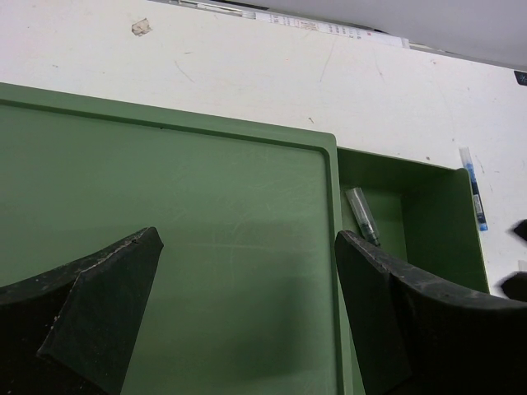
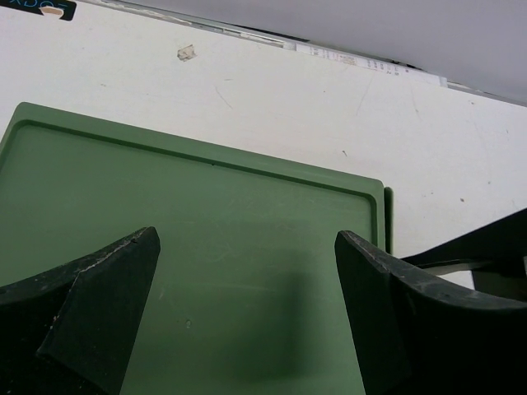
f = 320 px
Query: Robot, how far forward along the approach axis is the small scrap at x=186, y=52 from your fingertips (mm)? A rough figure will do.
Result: 367 mm.
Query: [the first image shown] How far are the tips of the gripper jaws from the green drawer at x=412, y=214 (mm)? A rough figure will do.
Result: 189 mm.
